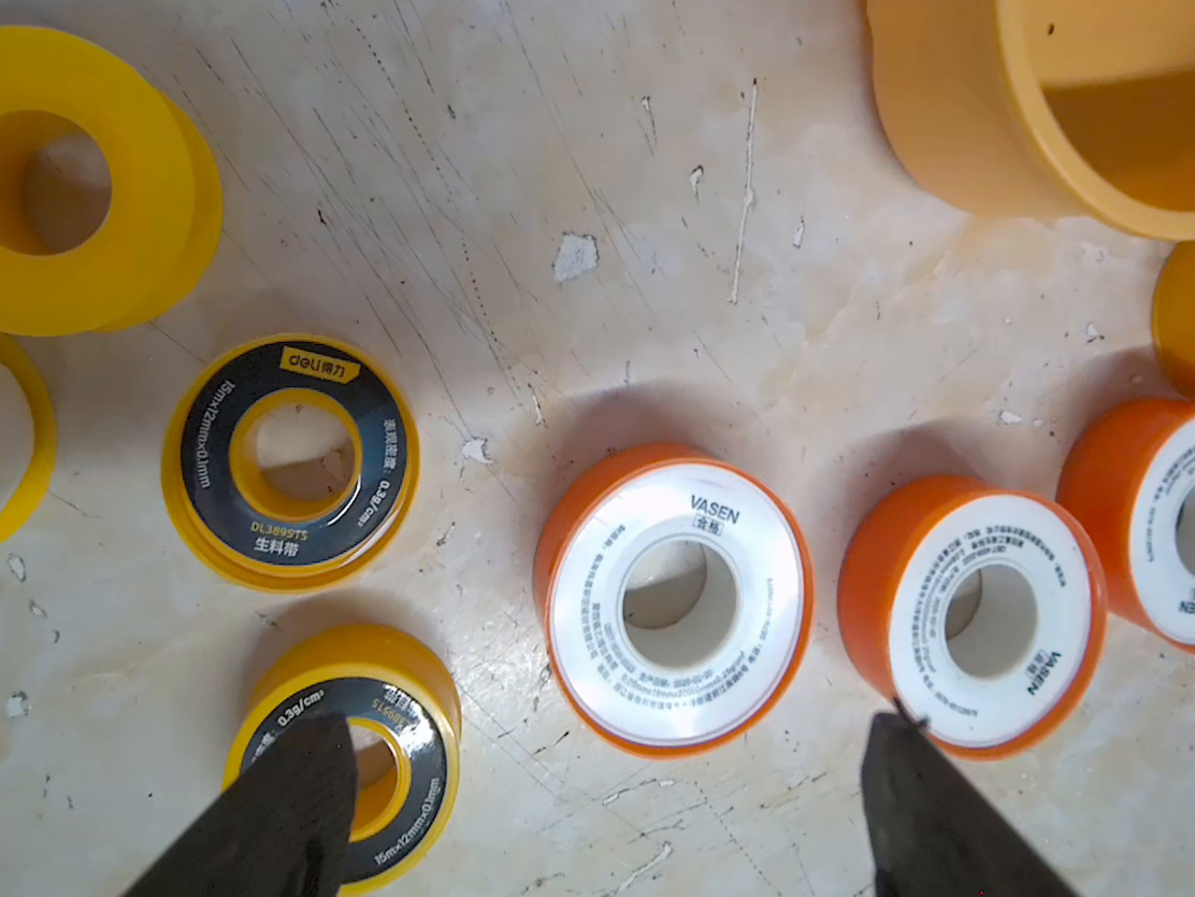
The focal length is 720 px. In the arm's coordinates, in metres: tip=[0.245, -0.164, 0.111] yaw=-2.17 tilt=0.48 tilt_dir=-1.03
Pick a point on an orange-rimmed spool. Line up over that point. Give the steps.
Orange-rimmed spool: at (664, 515)
Going straight down, the gripper lands at: (508, 545)
Gap right in the picture ≈ 0.036 m
Gap up in the picture ≈ 0.011 m
Picture right, in the arm's axes = (cos(yaw), sin(yaw)) = (cos(-2.17), sin(-2.17)) = (-0.564, -0.826)
Picture up, in the arm's axes = (-sin(yaw), cos(yaw)) = (0.826, -0.564)
Move = gap right × picture right + gap up × picture up = 0.036 × (-0.564, -0.826) + 0.011 × (0.826, -0.564) = (-0.011, -0.036) m
New position = tip + move = (0.245, -0.164) + (-0.011, -0.036) = (0.234, -0.200) m
Length of the move = √((-0.011)² + (-0.036)²) = 0.038 m
Lined up to begin with (within 0.02 m)? 0.038 ≥ 0.02, so no
